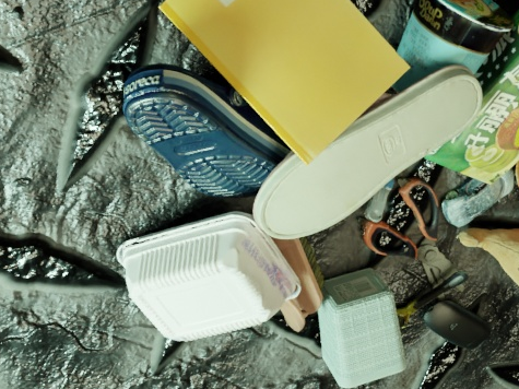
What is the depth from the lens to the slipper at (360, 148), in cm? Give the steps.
Edges: (255, 223), (481, 93)
Real size parallel to the image plane: about 27.1 cm
Size in pixels = sqrt((481 - 255)^2 + (223 - 93)^2) = 261 px
Focal length: about 1000 px
Depth = focal length * real size / size in pixels = 1000 * 27.1 / 261 = 103.8 cm
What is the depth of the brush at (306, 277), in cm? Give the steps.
Edges: (291, 239), (300, 332)
Real size parallel to the image plane: about 10.7 cm
Size in pixels = sqrt((300 - 291)^2 + (332 - 239)^2) = 93 px
Depth = focal length * real size / size in pixels = 1000 * 10.7 / 93 = 115.1 cm
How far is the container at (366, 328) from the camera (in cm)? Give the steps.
Edges: (346, 274), (369, 383)
Real size parallel to the image plane: about 13.7 cm
Size in pixels = sqrt((369 - 346)^2 + (383 - 274)^2) = 111 px
Depth = focal length * real size / size in pixels = 1000 * 13.7 / 111 = 123.4 cm
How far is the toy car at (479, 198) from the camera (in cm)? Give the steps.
Edges: (444, 216), (513, 173)
Real size parallel to the image plane: about 10.2 cm
Size in pixels = sqrt((513 - 444)^2 + (216 - 173)^2) = 81 px
Depth = focal length * real size / size in pixels = 1000 * 10.2 / 81 = 125.9 cm
